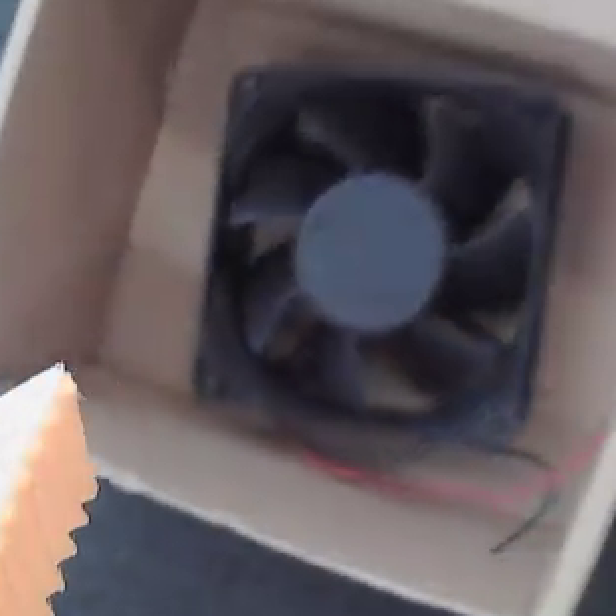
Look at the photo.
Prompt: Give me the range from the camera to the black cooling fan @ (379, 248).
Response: around 11.6 in

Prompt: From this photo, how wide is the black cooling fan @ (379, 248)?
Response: around 3.6 in

